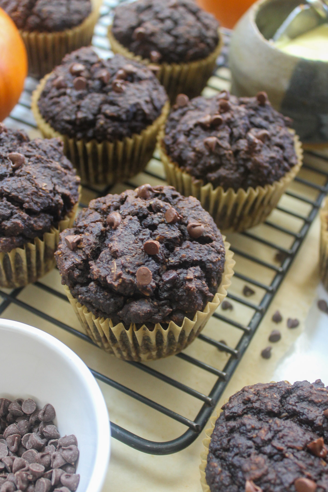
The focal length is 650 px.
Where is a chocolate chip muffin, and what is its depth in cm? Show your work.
Location: (143, 258)
Endpoints: (57, 260), (224, 257)
Span in the image = √((224 − 57)² + (260 − 257)²) = 167 px
Actual span ≈ 6.7 cm
Depth = focal length × actual span / span in the image = 650 × 6.7 / 167 = 26.1 cm
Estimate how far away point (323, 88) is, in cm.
34.1
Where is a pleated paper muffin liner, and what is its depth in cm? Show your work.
Location: (146, 337)
Endpoints: (96, 343), (224, 297)
Span in the image = √((224 − 96)² + (343 − 297)²) = 136 px
Actual span ≈ 5.6 cm
Depth = focal length × actual span / span in the image = 650 × 5.6 / 136 = 26.8 cm
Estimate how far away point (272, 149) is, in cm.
31.7
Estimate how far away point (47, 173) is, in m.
0.29
